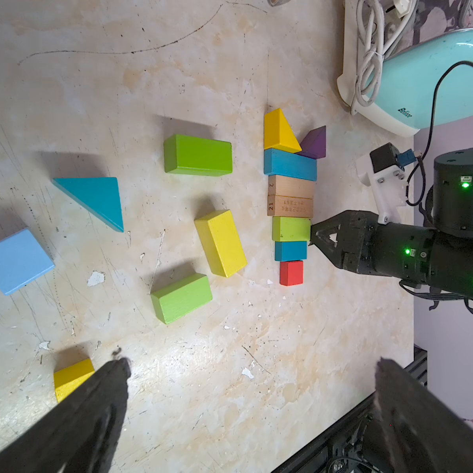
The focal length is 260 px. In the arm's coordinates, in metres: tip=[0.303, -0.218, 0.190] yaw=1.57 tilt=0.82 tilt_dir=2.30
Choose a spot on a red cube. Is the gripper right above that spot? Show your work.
Red cube: at (292, 268)
Where the gripper would land: (121, 294)
Error right in the image ≈ 0.207 m
Error up in the image ≈ 0.010 m
Image right, in the arm's axes = (cos(yaw), sin(yaw)) = (cos(1.57), sin(1.57)) = (0.001, 1.000)
Image up, in the arm's axes = (-sin(yaw), cos(yaw)) = (-1.000, 0.001)
Move = error right × image right + error up × image up = 0.207 × (0.001, 1.000) + 0.010 × (-1.000, 0.001) = (-0.010, 0.207) m
Goal = tip + move = (0.303, -0.218) + (-0.010, 0.207) = (0.293, -0.011) m
Length of the move = √((-0.010)² + 0.207²) = 0.207 m
Lined up (within 0.02 m)? 0.207 ≥ 0.02, so no
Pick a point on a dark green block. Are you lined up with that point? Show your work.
Dark green block: at (198, 156)
Where the gripper would land: (121, 294)
Error right in the image ≈ 0.057 m
Error up in the image ≈ 0.119 m
Image right, in the arm's axes = (cos(yaw), sin(yaw)) = (cos(1.57), sin(1.57)) = (0.001, 1.000)
Image up, in the arm's axes = (-sin(yaw), cos(yaw)) = (-1.000, 0.001)
Move = error right × image right + error up × image up = 0.057 × (0.001, 1.000) + 0.119 × (-1.000, 0.001) = (-0.119, 0.057) m
Goal = tip + move = (0.303, -0.218) + (-0.119, 0.057) = (0.184, -0.161) m
Length of the move = √((-0.119)² + 0.057²) = 0.132 m
Lined up (within 0.02 m)? 0.132 ≥ 0.02, so no
